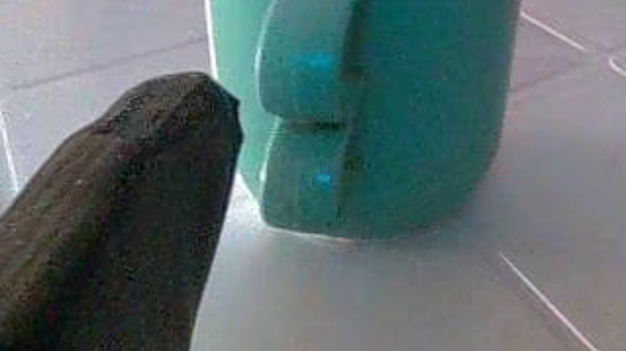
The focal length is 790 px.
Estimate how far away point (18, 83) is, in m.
0.275
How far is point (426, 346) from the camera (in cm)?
17.7
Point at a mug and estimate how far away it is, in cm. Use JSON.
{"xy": [367, 24], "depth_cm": 16.6}
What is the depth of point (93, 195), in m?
0.068
